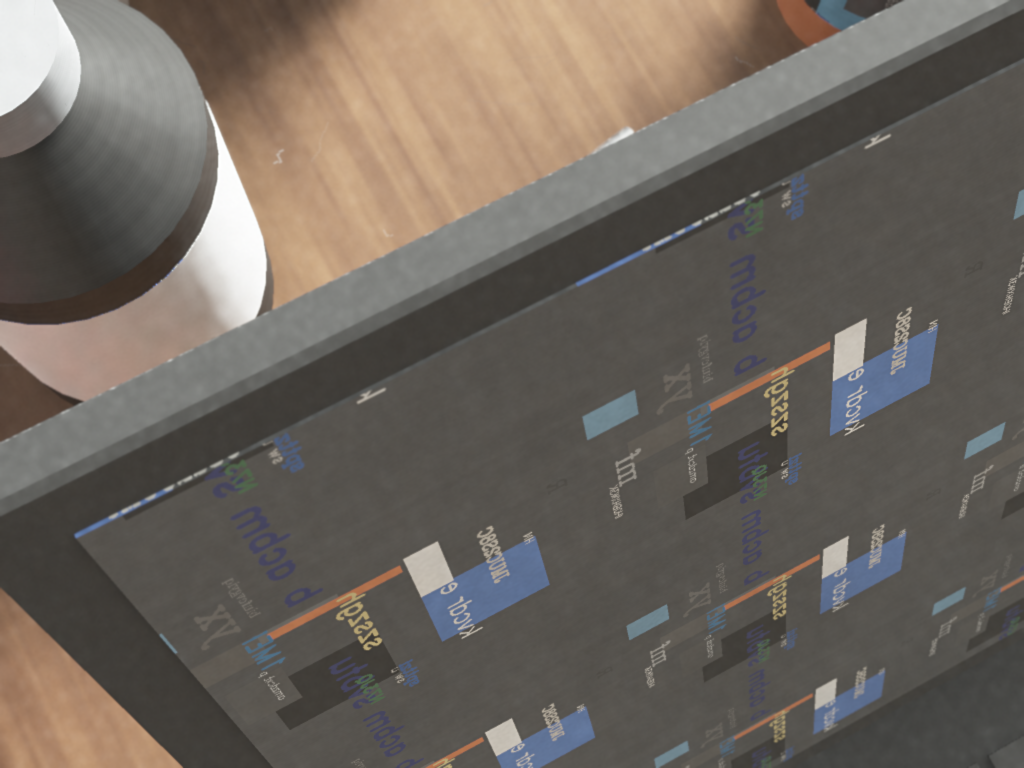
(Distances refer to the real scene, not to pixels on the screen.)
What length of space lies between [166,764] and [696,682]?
0.136 meters

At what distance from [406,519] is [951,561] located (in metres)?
0.134

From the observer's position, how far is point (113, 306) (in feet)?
0.915

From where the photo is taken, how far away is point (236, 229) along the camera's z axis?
30.9 centimetres

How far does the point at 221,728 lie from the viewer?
19.3 centimetres

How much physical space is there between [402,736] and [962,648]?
145 millimetres

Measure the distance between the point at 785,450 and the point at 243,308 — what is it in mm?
160

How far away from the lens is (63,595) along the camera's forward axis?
0.156 metres

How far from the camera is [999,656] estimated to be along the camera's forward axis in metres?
0.330

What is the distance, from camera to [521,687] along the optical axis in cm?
22.5

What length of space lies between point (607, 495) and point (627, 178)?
0.178ft

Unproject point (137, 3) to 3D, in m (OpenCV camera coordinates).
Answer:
(-0.094, -0.096, 0.381)

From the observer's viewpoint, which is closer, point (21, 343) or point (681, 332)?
point (681, 332)

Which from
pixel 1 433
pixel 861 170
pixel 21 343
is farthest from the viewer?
pixel 1 433

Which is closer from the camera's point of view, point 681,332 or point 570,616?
point 681,332

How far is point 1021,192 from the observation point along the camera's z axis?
18.4 cm

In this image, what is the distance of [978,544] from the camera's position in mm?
271

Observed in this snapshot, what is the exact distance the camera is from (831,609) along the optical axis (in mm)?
261

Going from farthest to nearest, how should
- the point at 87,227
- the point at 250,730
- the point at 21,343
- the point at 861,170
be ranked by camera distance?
the point at 21,343
the point at 87,227
the point at 250,730
the point at 861,170

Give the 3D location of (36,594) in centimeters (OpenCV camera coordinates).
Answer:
(-4.8, 2.1, 15.3)

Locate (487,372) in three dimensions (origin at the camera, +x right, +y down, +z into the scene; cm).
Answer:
(-0.3, -0.1, 16.0)

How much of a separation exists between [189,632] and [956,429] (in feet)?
0.395

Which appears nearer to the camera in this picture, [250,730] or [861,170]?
[861,170]
